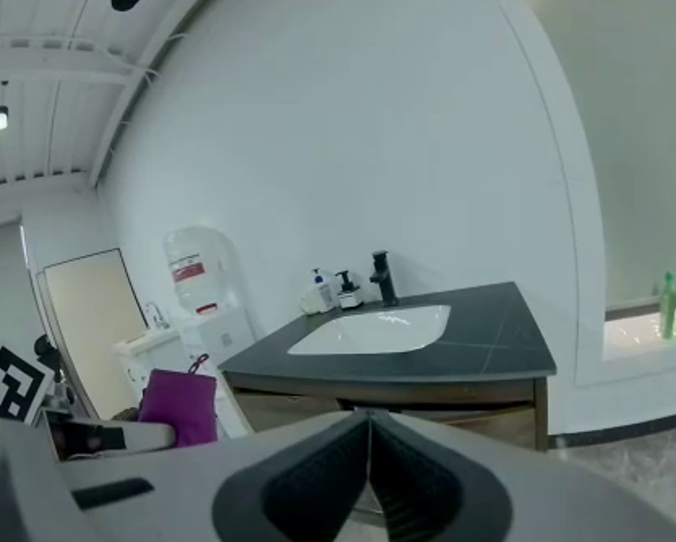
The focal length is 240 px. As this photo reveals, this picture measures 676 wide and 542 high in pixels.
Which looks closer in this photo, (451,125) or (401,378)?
(401,378)

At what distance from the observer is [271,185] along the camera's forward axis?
1.051 meters

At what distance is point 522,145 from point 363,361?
74.7 cm

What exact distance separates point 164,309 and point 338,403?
2161 millimetres

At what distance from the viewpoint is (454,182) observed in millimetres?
689

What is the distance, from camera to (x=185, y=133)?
132.2cm

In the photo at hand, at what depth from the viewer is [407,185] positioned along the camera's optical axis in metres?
0.767

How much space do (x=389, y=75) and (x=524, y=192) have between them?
585mm

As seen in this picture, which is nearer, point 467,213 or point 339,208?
point 467,213

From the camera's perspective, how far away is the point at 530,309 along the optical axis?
63.3 cm

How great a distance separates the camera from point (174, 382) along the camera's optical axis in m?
0.222

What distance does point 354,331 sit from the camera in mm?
836

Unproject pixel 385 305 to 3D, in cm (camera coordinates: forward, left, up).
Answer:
(83.5, -16.4, -12.2)

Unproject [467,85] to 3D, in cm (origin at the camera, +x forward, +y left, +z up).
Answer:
(59.9, -38.0, 58.6)

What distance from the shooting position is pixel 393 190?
0.794 m

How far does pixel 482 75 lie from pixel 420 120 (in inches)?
9.67

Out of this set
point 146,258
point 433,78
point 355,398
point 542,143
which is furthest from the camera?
point 146,258
